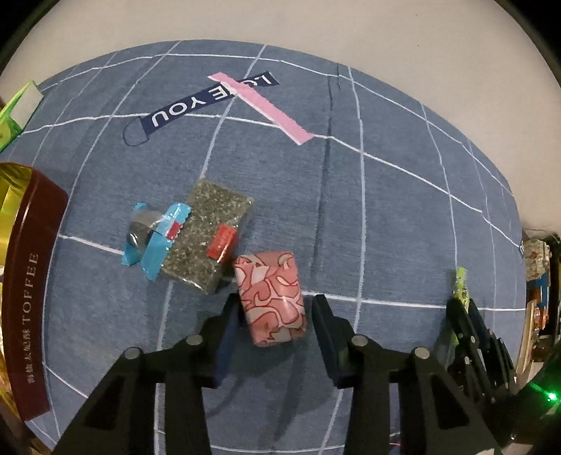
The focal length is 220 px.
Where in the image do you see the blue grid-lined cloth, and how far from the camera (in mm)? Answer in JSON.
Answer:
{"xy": [403, 217], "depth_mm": 162}

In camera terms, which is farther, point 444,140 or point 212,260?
point 444,140

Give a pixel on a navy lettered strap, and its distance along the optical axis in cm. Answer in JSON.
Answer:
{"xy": [210, 102], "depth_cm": 16.0}

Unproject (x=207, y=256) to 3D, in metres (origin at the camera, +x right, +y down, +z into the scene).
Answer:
(-0.035, 0.008, 0.104)

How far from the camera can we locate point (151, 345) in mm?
109

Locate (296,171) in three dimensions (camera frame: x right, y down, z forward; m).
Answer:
(0.015, -0.052, 0.153)

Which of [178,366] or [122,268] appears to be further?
[122,268]

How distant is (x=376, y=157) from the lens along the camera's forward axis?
17.3 cm

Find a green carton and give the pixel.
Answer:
[18,112]

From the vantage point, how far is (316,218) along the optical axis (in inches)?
5.79

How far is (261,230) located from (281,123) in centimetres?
9.8

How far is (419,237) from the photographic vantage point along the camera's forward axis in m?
0.161

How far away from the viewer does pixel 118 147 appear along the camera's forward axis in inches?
5.35

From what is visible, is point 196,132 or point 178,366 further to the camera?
point 196,132

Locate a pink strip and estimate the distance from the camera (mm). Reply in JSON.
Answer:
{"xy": [267, 109], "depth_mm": 166}

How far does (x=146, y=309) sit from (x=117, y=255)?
0.043 metres

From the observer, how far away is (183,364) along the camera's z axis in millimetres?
62

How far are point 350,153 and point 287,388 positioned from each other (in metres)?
0.188

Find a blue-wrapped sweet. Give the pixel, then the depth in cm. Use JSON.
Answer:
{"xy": [154, 238], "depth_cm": 10.0}

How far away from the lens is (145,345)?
0.355 ft

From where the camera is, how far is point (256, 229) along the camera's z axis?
0.138m

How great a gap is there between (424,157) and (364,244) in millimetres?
150

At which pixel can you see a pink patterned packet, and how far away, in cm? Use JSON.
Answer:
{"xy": [270, 298], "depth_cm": 10.6}
